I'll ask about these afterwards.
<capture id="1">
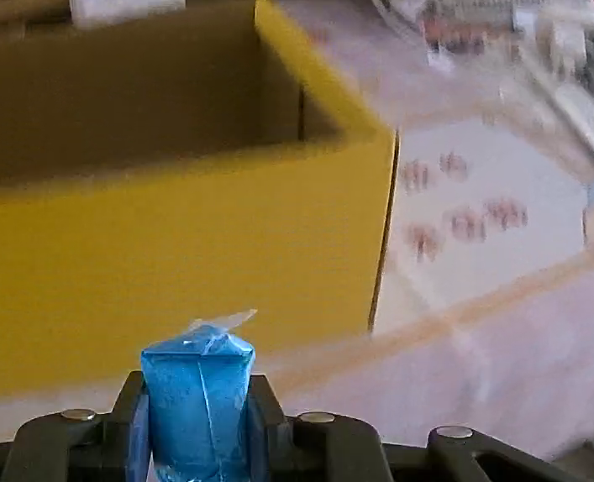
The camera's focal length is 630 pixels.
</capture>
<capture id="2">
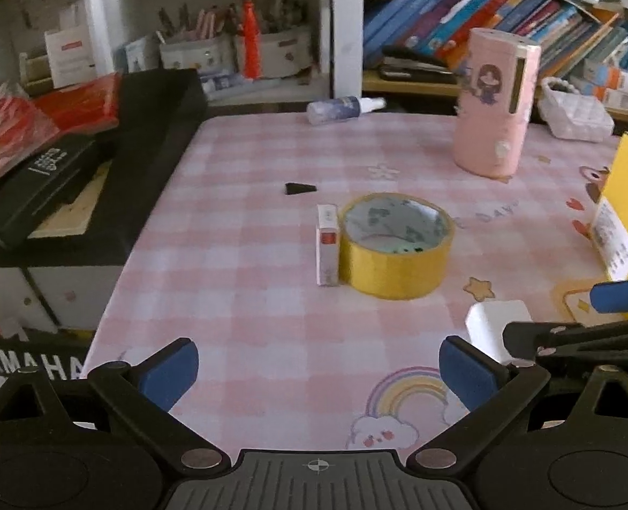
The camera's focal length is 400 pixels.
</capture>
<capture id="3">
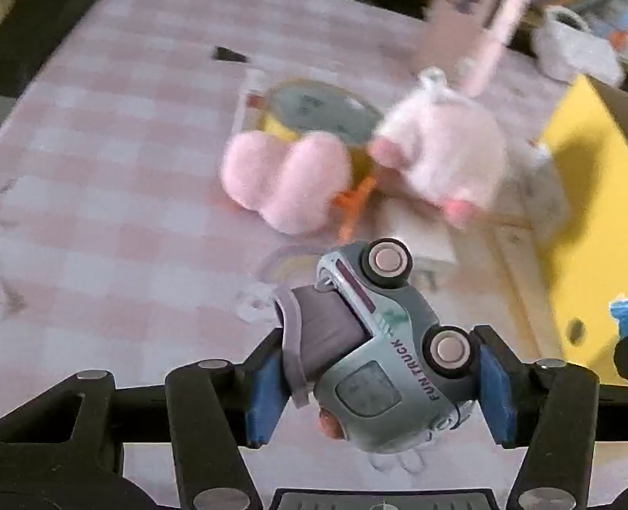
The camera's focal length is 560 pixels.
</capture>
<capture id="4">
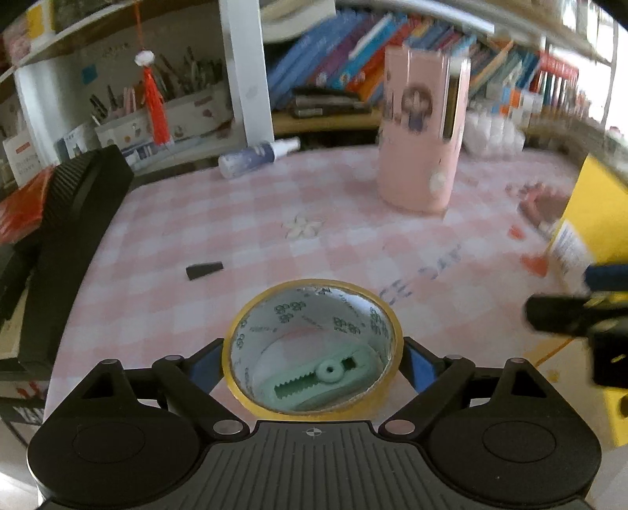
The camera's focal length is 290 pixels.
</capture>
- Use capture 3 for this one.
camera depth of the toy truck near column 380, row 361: 13.0 cm
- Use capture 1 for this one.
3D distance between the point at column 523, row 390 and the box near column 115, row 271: 23.9 cm
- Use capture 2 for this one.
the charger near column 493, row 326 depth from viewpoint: 24.0 cm
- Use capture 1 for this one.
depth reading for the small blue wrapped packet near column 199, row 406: 11.8 cm
